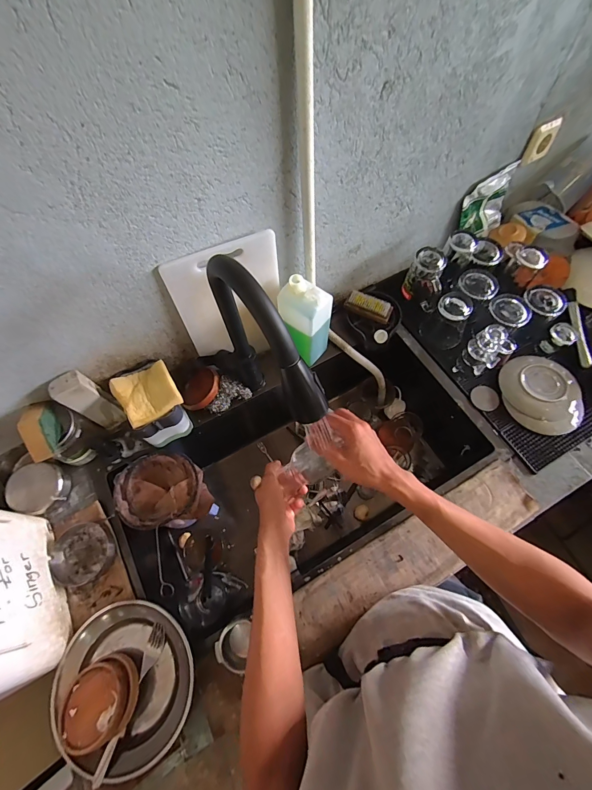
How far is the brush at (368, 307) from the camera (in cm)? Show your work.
Edges: (346, 298), (391, 316)
True size across the view ≈ 11.1 cm
Size in the image = √((391 - 346)² + (316 - 298)²) = 48 px
Focal length ≈ 350 px
Distance = focal length · true size / size in the image = 350 · 11.1 / 48 = 80.9 cm
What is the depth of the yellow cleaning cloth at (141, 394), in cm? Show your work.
Edges: (121, 406), (173, 380)
True size across the view ≈ 10.5 cm
Size in the image = √((173 - 121)² + (406 - 380)²) = 58 px
Distance = focal length · true size / size in the image = 350 · 10.5 / 58 = 63.4 cm
